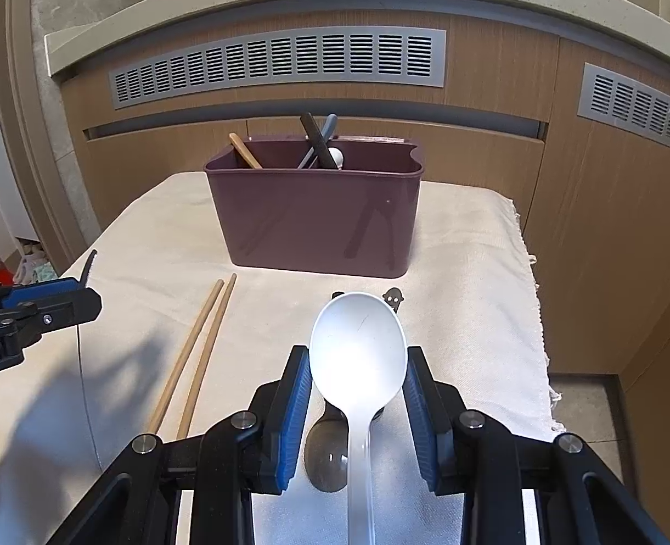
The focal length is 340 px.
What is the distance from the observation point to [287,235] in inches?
11.71

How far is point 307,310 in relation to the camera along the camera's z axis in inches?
11.12

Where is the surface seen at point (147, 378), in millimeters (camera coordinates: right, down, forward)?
(-149, 84, 229)

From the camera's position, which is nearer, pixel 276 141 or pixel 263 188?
pixel 263 188

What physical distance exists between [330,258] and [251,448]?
24.0 centimetres

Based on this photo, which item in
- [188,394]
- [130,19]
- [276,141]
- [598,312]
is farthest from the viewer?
[598,312]

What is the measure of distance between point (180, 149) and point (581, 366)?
97.0cm

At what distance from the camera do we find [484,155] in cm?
41.5

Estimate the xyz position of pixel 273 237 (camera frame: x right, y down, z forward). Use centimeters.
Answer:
(-5.6, -3.1, 30.2)

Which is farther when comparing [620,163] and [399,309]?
[620,163]

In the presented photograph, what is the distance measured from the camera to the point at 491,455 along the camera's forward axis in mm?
59

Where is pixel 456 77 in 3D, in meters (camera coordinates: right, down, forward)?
(0.153, -0.250, 0.360)

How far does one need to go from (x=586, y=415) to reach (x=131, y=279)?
0.992 meters

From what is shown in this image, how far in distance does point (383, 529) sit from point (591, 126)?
510 millimetres

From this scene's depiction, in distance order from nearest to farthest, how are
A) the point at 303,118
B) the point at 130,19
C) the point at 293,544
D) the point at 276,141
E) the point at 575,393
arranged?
the point at 293,544, the point at 303,118, the point at 276,141, the point at 130,19, the point at 575,393

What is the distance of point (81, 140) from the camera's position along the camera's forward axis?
1.863ft

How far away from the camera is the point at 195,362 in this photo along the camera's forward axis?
0.796 ft

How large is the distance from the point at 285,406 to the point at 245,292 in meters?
0.230

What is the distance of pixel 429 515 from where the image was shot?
14.7 cm

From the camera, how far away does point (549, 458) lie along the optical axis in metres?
0.060

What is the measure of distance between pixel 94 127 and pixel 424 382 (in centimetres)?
79.8

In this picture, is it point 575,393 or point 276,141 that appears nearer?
point 276,141

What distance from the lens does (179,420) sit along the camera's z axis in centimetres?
20.3
